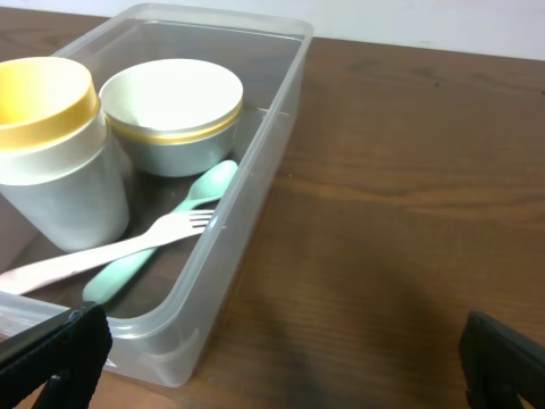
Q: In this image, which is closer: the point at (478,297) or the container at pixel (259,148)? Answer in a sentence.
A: When the point at (478,297) and the container at pixel (259,148) are compared by distance to the camera, the closer is the container at pixel (259,148).
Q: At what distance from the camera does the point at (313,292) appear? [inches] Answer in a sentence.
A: The camera's distance to the point at (313,292) comes out to 10.0 inches.
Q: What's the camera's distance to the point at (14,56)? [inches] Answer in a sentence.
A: The camera sees the point at (14,56) at a depth of 19.7 inches.
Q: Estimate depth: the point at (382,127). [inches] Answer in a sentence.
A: Measured from the camera, the point at (382,127) is 15.6 inches away.
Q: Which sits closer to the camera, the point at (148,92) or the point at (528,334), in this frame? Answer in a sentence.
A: Comparing the point at (148,92) with the point at (528,334), the nearer to the camera is the point at (528,334).
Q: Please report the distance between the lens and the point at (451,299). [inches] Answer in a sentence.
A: The estimated depth of the point at (451,299) from the camera is 9.9 inches.
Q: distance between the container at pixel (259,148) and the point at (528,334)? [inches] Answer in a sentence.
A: A straight line from the container at pixel (259,148) to the point at (528,334) would be 8.3 inches long.
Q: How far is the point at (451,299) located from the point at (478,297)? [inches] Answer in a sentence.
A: As the crow flies, the point at (451,299) to the point at (478,297) is 0.8 inches.
